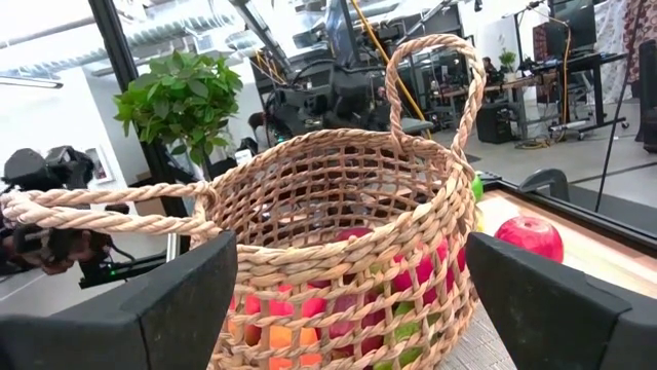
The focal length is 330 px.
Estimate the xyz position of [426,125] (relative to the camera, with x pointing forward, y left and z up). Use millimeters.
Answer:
(1050, -315, 197)

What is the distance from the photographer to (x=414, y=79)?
17.237 ft

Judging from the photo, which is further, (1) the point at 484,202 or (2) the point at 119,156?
(2) the point at 119,156

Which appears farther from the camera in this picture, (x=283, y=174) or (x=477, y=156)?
(x=477, y=156)

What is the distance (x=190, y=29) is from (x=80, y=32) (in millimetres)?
1541

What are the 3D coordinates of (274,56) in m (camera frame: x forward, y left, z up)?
(4.915, 0.784, 1.962)

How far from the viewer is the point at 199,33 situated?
464.9 centimetres

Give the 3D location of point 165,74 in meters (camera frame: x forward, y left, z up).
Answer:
(0.558, 0.274, 0.192)

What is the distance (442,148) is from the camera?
1.127 feet

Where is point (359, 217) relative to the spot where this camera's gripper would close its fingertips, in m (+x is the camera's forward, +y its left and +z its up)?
(0.381, -0.038, -0.025)

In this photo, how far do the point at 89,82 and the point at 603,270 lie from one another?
19.990ft

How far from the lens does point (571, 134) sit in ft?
12.420

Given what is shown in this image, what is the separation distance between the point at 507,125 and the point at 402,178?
4.665 meters

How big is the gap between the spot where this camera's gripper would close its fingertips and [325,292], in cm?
10.3

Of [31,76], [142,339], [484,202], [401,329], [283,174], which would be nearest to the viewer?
[142,339]

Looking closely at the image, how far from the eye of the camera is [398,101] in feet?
1.253

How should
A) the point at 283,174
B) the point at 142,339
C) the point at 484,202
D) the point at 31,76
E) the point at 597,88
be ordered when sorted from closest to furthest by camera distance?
the point at 142,339 → the point at 283,174 → the point at 484,202 → the point at 597,88 → the point at 31,76

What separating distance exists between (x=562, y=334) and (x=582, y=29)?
466.9 centimetres

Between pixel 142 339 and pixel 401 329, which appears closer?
pixel 142 339

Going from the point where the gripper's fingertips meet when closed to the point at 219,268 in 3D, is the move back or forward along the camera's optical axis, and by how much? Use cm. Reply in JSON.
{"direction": "back", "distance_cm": 2.1}

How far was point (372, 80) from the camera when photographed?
1.848 feet

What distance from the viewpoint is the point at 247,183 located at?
1.286 ft

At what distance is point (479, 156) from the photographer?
4073 mm

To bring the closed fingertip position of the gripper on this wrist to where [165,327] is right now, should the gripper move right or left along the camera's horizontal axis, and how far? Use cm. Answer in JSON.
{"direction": "left", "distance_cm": 4.2}

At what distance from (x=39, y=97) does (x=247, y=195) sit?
19.307 ft

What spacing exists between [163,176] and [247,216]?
16.04 inches

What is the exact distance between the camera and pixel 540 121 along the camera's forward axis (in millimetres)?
4060
